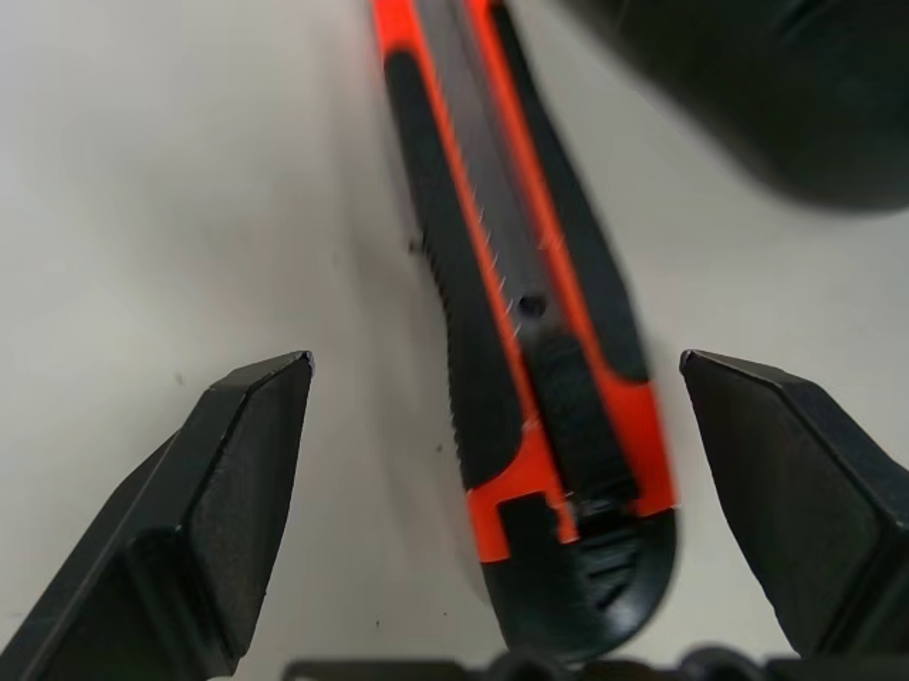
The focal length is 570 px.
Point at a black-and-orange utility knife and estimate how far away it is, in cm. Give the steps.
Position in the image: (554, 410)
Edges: (449, 335), (628, 301)
Span in the image = √((628 - 449)² + (335 - 301)²) = 182 px
True span ≈ 3.4 cm
Distance = focal length × true span / span in the image = 570 × 3.4 / 182 = 10.6 cm
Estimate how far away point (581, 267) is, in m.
0.106
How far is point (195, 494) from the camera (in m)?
0.061
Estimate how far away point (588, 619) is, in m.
0.094
